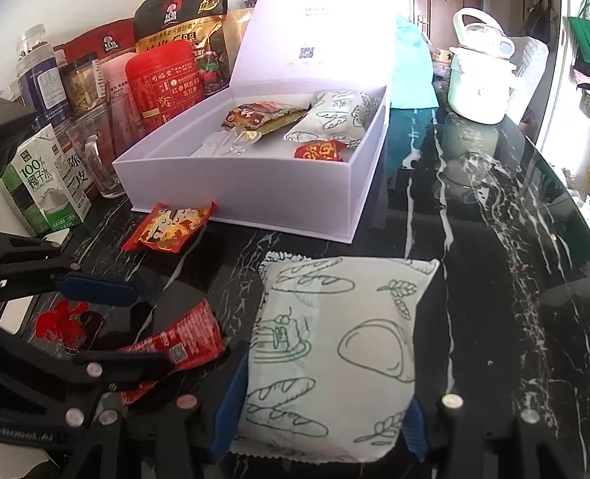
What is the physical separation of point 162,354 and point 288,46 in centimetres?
38.6

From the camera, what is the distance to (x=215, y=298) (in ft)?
0.546

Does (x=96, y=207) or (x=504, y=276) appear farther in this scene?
(x=96, y=207)

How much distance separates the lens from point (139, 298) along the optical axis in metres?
0.175

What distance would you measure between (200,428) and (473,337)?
13.8 centimetres

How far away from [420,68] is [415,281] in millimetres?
398

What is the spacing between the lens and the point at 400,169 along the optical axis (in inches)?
9.78

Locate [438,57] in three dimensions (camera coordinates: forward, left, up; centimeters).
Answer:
(66.6, -42.7, 59.4)

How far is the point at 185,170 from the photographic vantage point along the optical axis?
0.631 feet

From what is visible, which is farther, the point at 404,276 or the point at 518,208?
the point at 518,208

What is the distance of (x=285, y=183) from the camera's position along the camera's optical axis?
171 mm

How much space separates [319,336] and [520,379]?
0.389 ft

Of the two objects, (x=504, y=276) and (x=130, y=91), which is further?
(x=130, y=91)

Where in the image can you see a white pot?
(481, 80)

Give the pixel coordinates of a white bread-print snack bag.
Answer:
[334, 359]

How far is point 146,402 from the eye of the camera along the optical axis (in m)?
0.120

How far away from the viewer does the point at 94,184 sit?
0.307 metres

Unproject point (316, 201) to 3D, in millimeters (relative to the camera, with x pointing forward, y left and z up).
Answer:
(172, -13, 23)

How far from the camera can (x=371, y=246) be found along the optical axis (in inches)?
7.14
